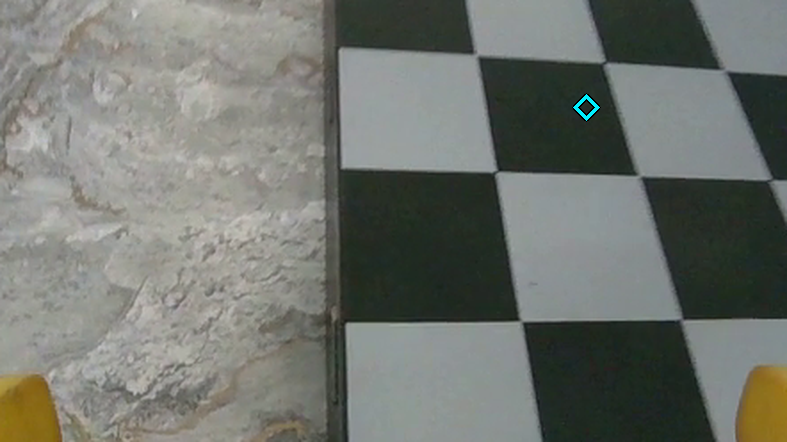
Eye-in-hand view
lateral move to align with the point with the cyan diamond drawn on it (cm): right by 5.4
